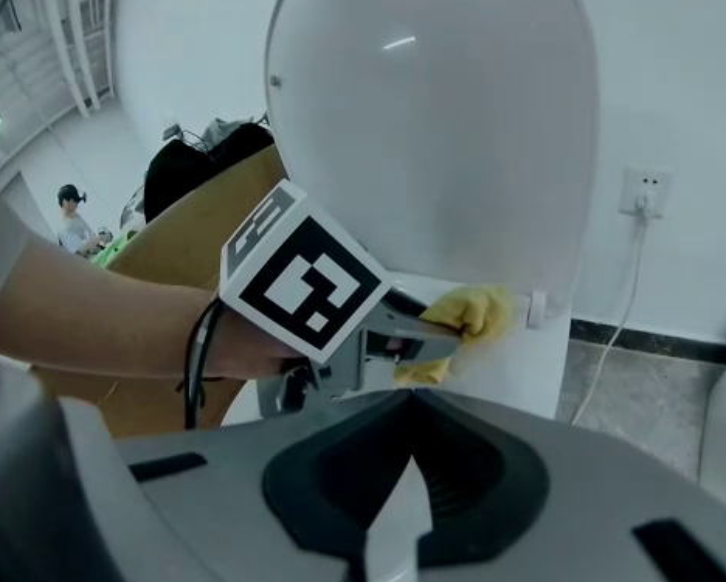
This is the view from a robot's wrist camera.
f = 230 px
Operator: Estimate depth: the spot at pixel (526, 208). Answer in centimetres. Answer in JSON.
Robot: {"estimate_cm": 15.0}
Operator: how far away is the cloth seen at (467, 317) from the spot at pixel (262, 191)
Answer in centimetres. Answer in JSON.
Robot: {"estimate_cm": 38.6}
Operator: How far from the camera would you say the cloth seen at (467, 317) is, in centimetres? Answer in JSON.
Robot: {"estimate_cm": 19.4}
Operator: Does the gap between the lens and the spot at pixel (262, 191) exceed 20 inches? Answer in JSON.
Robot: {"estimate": false}
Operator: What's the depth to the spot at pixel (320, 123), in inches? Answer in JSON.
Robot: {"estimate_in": 9.1}
